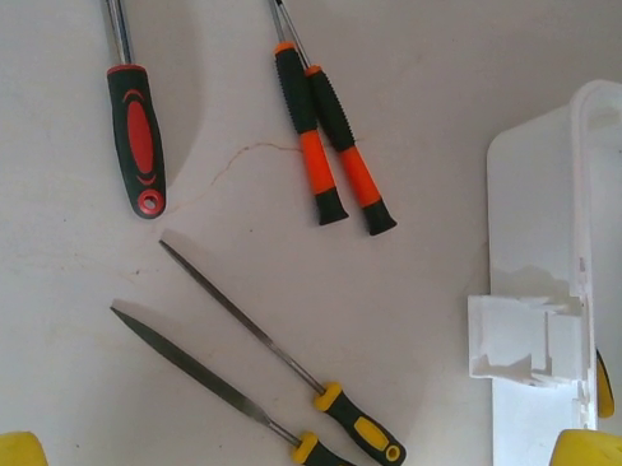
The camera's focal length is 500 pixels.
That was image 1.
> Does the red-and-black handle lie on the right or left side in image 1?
left
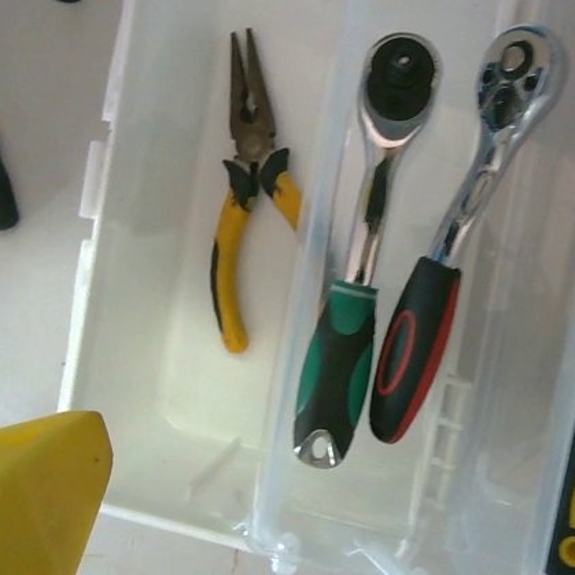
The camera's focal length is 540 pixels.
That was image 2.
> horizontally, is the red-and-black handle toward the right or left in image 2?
right
